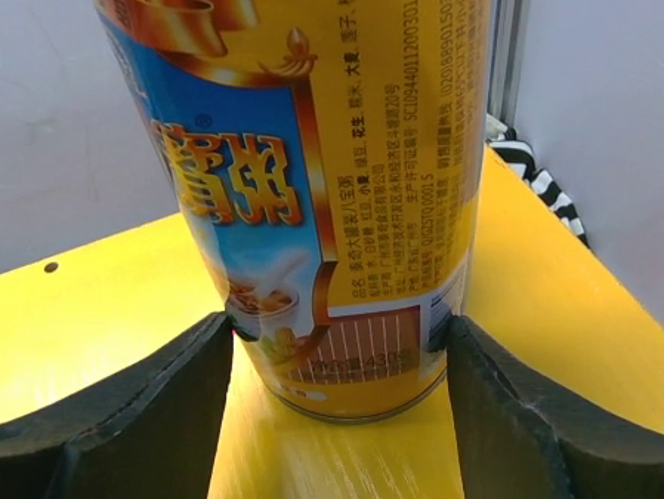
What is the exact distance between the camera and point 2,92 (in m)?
0.555

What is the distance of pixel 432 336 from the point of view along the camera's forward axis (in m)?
0.145

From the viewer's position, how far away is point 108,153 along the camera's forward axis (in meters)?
0.629

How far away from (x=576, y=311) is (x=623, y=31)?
406 mm

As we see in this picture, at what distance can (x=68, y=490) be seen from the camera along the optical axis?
0.224ft

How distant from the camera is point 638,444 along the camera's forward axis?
6.5 cm

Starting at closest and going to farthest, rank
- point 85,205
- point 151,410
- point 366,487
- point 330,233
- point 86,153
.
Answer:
point 151,410
point 330,233
point 366,487
point 86,153
point 85,205

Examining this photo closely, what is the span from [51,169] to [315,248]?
0.593 meters

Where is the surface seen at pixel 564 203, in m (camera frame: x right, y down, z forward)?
(0.261, -0.052, 0.633)

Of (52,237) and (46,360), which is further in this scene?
(52,237)

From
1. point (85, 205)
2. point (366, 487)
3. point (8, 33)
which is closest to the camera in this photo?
point (366, 487)

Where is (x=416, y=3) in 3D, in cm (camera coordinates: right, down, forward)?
(1.3, -3.8, 8.8)

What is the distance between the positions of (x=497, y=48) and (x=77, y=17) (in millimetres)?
436

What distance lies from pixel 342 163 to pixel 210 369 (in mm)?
55

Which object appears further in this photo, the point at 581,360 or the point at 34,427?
the point at 581,360

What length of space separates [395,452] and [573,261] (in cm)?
8.7

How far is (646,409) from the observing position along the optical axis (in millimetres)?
150

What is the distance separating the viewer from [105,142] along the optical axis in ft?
2.036

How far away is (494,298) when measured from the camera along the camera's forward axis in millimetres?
180

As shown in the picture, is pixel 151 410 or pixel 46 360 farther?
pixel 46 360

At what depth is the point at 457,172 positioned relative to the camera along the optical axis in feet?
0.386

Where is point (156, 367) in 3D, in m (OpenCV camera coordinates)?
(-0.032, 0.022, 0.107)

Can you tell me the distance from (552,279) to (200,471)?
0.399 feet
